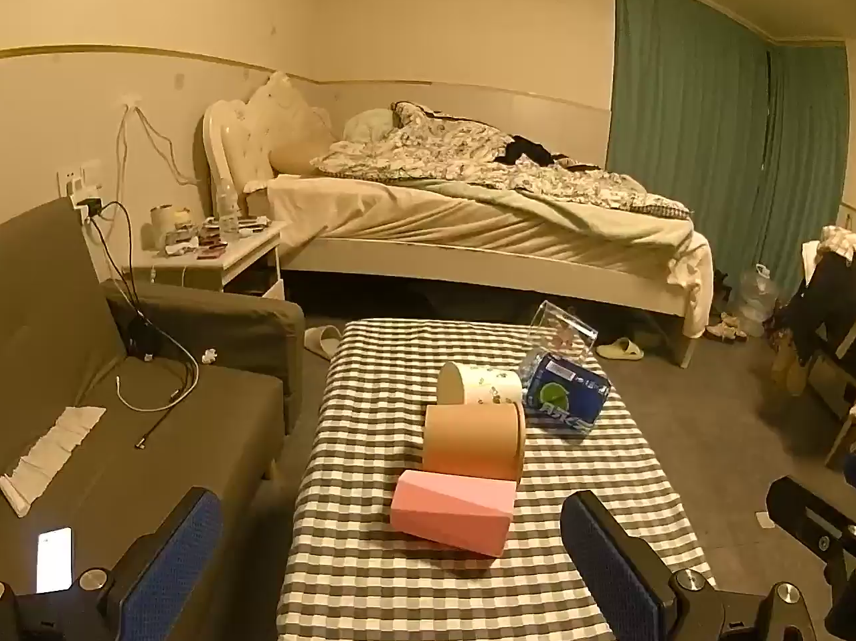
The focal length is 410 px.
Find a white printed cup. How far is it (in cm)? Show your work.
Location: (478, 386)
Edge pixels: (438, 382), (521, 384)
Size in pixels = √((521 - 438)² + (384 - 382)²) = 83 px
Real size ≈ 9.5 cm
Distance = focal length · real size / size in pixels = 410 · 9.5 / 83 = 46.9 cm
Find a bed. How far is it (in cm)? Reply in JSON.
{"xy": [473, 205], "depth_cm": 138.6}
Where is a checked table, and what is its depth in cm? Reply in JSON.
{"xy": [440, 620], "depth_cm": 27.2}
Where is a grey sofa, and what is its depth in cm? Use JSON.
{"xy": [38, 419], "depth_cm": 64.0}
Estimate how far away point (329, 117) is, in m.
2.503
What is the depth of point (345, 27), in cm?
208.9
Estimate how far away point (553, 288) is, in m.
1.479
